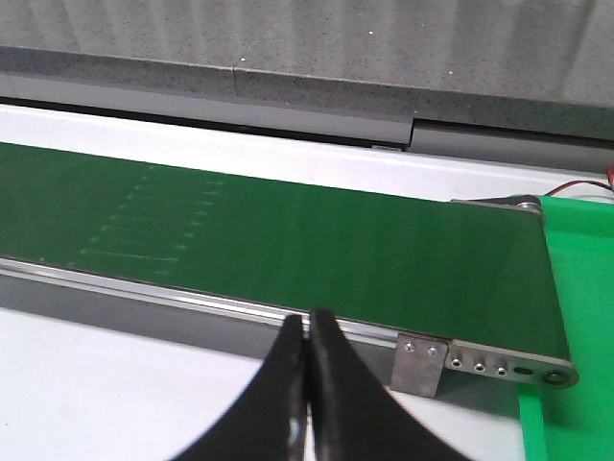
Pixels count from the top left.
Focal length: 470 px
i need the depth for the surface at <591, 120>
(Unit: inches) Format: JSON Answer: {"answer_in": 20.6}
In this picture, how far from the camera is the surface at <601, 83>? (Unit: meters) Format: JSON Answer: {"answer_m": 0.554}
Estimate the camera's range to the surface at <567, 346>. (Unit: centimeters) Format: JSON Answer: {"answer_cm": 31.6}
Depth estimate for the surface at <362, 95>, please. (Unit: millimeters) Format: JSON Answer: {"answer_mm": 561}
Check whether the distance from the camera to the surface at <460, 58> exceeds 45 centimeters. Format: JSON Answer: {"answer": true}
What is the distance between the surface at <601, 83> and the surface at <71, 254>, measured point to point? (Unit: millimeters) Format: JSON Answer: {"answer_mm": 589}
